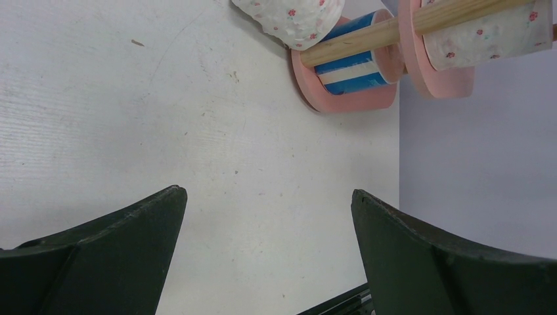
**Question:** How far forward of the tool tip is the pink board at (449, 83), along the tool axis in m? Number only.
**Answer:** 0.285

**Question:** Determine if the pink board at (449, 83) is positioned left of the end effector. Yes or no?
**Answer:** No.

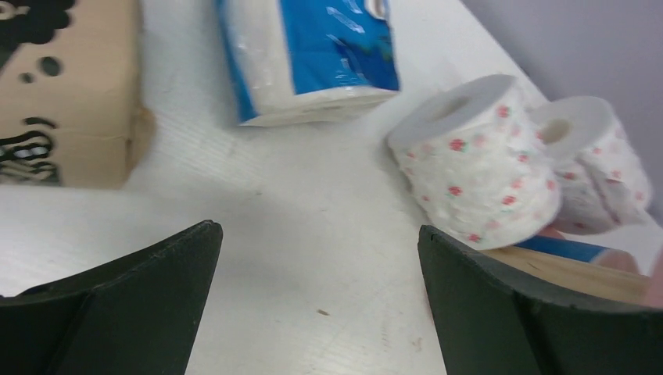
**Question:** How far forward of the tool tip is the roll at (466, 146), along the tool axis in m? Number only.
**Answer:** 0.102

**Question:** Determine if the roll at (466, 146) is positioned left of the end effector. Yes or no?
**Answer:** No.

